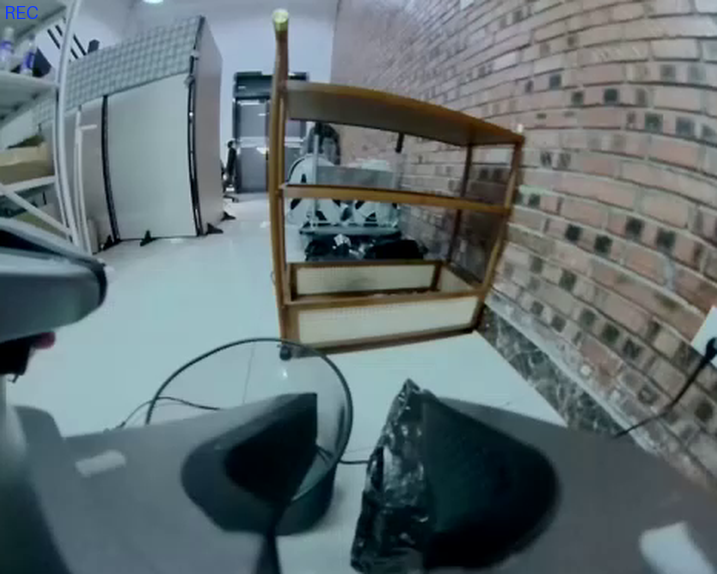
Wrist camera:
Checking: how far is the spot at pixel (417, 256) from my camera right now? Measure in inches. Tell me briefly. Depth: 45.3 in.
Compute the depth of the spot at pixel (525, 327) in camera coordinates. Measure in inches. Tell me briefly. Looks like 24.5 in.
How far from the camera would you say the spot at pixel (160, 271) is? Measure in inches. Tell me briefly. Roughly 43.8 in from the viewpoint.
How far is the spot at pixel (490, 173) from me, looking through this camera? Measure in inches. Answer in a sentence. I'd estimate 28.2 in.
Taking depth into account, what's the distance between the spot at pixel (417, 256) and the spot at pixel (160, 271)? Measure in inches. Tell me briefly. Best guess: 56.8 in.
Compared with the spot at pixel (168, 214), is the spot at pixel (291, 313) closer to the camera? yes
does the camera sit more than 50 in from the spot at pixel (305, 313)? no
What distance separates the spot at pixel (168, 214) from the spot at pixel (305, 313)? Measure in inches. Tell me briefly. Just about 74.1 in.
